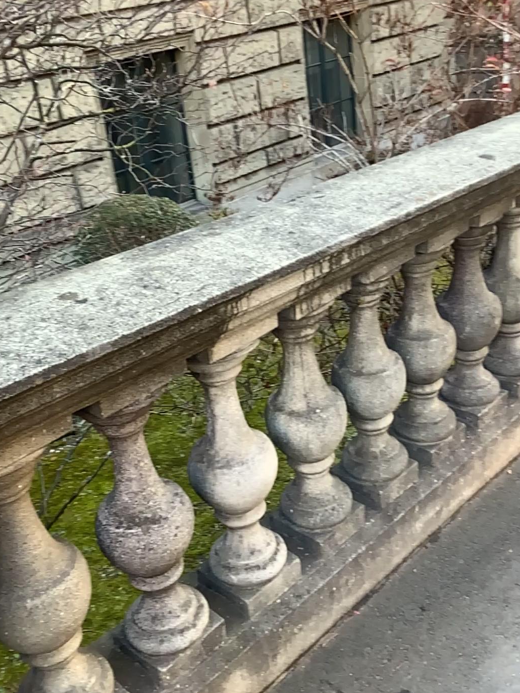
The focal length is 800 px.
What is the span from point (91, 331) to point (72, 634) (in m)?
0.62

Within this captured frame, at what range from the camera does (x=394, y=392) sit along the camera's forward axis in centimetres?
211

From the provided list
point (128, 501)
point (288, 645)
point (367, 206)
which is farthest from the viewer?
point (288, 645)

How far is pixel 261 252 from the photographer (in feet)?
5.07

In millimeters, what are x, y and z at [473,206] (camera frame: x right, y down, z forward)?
(565, -370, 2094)

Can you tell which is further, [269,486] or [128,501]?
[269,486]

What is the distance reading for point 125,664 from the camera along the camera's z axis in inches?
65.8

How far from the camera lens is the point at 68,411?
4.44 feet

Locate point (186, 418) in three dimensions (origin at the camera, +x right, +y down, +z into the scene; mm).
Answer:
(-259, 252, 2824)

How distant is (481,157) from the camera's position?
211 centimetres

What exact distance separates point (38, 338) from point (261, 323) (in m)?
0.55

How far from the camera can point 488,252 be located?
248 centimetres

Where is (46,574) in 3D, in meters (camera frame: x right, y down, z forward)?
(-0.38, 0.40, 1.45)

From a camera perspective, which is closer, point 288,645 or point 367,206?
point 367,206

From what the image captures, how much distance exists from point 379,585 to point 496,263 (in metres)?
1.06

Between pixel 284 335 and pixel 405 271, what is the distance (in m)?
0.45

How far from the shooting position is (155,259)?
1.55 metres

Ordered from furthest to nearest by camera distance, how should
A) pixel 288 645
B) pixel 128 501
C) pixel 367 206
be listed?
pixel 288 645 → pixel 367 206 → pixel 128 501

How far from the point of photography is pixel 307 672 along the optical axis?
1966 millimetres

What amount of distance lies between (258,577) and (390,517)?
48 centimetres

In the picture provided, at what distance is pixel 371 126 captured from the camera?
303 cm

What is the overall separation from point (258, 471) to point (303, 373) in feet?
0.89

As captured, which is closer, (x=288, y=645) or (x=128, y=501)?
(x=128, y=501)
